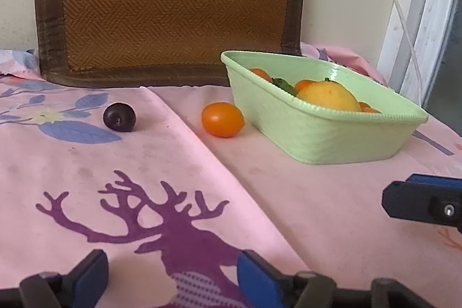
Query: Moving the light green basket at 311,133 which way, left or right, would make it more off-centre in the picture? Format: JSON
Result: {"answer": "right"}
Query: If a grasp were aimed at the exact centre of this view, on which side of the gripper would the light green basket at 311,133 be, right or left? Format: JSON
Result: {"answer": "right"}
